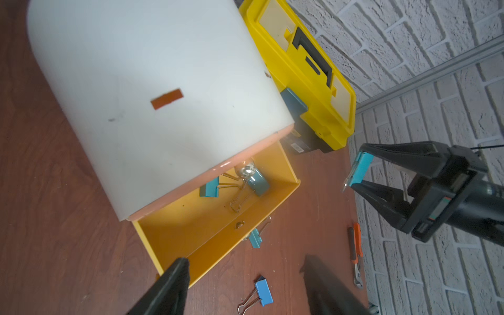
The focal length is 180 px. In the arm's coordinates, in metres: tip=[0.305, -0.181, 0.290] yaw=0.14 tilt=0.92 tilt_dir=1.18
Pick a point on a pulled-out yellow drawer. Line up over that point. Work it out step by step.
Pulled-out yellow drawer: at (191, 230)
Spot straight below the gripper: (174, 235)
Gap right in the image ≈ 0.023 m
Gap up in the image ≈ 0.005 m
Image right, in the arm's axes = (cos(yaw), sin(yaw)) = (cos(0.14), sin(0.14)) = (0.990, 0.140)
Image up, in the arm's axes = (-sin(yaw), cos(yaw)) = (-0.140, 0.990)
Move = gap right × image right + gap up × image up = 0.023 × (0.990, 0.140) + 0.005 × (-0.140, 0.990) = (0.022, 0.008) m
Goal = tip + move = (0.305, -0.181) + (0.022, 0.008) = (0.327, -0.173) m
Distance to move = √(0.022² + 0.008²) = 0.023 m
Lined up before moving (within 0.02 m)? 0.023 ≥ 0.02, so no
